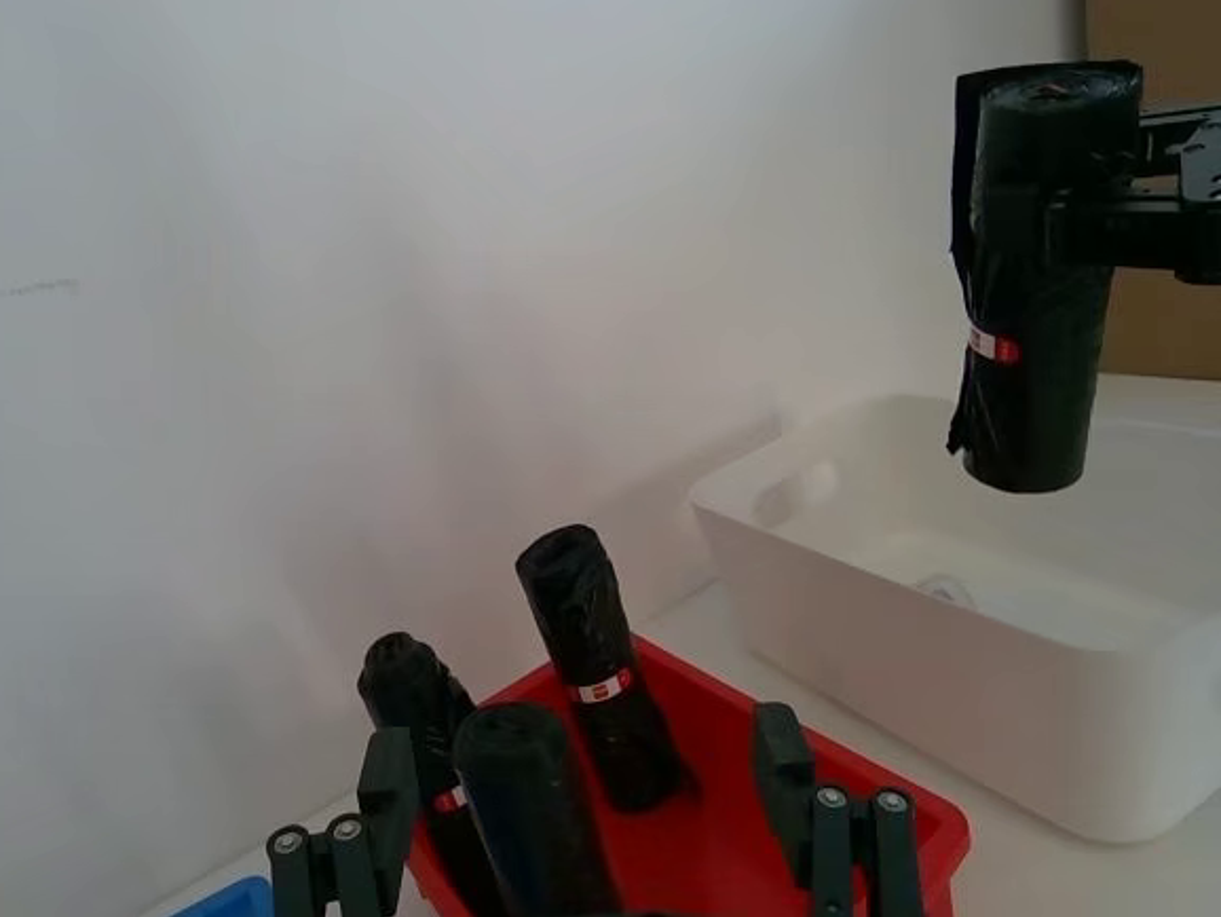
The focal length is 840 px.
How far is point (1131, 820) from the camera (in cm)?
34.8
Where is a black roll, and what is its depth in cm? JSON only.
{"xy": [535, 810], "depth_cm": 28.1}
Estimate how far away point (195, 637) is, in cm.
48.3
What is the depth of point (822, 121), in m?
0.641
